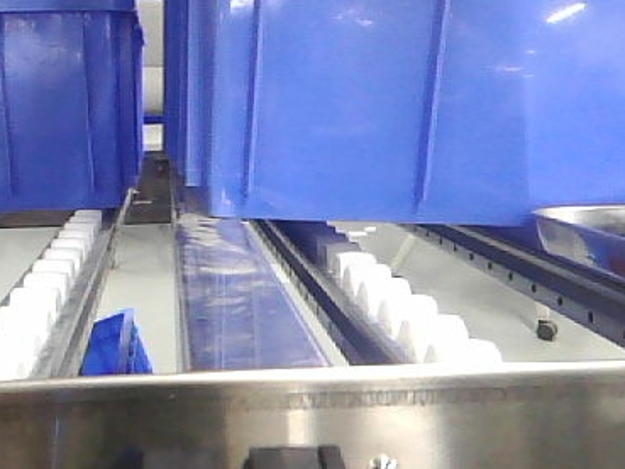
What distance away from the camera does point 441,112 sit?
0.493m

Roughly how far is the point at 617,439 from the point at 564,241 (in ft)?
0.896

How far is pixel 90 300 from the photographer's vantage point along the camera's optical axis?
44.1cm

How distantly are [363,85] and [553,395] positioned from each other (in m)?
0.293

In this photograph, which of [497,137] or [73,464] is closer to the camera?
[73,464]

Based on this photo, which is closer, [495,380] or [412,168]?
[495,380]

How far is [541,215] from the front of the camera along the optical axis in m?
0.506

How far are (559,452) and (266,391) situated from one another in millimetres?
74

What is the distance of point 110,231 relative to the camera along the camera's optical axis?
64.7 cm

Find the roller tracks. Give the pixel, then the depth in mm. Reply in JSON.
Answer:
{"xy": [41, 305], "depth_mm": 394}

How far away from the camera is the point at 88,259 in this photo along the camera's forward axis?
1.727 ft

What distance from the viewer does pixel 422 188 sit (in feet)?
1.662

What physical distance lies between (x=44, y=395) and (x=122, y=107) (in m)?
0.555

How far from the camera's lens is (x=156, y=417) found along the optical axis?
19.7cm

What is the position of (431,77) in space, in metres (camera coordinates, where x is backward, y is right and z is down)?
(-0.484, 0.065, -0.088)

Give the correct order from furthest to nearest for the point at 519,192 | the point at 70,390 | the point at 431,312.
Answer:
the point at 519,192 > the point at 431,312 > the point at 70,390

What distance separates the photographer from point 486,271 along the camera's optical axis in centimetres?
57.2

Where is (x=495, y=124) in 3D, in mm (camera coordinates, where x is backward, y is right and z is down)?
(-502, 104, -63)
